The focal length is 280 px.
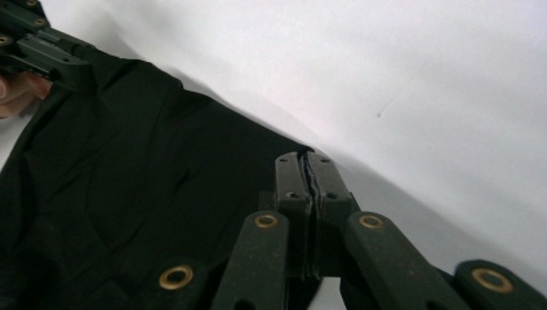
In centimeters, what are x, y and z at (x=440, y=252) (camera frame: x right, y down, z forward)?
(5.3, 3.1, 8.9)

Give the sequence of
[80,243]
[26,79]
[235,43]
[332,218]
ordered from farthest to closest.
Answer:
1. [26,79]
2. [235,43]
3. [80,243]
4. [332,218]

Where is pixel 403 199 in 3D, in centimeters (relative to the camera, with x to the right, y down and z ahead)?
(4.6, 1.6, 10.0)

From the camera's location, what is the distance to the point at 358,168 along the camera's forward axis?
111 millimetres

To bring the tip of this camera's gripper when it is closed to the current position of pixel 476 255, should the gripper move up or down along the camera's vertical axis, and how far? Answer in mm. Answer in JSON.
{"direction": "down", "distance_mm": 24}

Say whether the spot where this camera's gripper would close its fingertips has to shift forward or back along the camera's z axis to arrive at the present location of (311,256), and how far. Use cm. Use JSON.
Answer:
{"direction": "back", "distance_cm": 3.3}

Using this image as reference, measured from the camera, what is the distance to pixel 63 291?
128mm

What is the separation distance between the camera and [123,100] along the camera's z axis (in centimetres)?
17.2

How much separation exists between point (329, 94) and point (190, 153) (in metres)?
0.07

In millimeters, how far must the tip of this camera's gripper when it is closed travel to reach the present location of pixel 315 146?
18

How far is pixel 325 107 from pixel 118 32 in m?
0.22

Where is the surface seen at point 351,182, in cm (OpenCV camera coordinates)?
(3.0, 1.1, 10.9)

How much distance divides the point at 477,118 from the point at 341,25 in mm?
79

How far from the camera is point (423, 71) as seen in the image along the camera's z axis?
0.12 m

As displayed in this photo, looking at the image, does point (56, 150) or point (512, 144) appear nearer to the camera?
point (512, 144)

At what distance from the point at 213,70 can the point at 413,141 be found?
0.397 ft

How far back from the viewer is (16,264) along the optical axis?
0.498 feet

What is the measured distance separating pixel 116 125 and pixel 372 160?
0.15 meters

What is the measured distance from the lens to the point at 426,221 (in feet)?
0.31

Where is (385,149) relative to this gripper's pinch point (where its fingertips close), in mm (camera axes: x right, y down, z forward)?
(35, -9, -3)

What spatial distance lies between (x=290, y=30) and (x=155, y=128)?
95mm

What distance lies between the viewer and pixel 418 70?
117 mm

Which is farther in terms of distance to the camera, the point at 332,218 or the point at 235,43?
the point at 235,43

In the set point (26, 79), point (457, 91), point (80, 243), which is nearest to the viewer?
point (457, 91)

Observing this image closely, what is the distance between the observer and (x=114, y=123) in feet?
0.56

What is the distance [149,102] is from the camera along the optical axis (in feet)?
0.55
